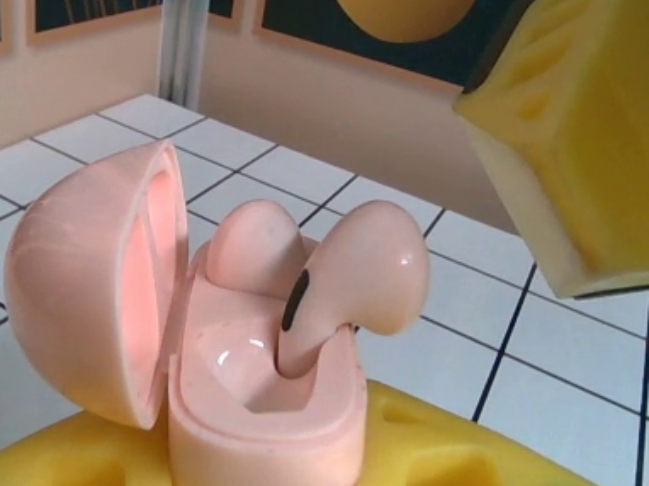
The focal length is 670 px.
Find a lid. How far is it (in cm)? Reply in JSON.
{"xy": [95, 271], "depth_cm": 7.5}
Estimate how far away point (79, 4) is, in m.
0.708
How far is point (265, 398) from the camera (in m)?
0.085
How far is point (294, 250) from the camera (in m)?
0.101
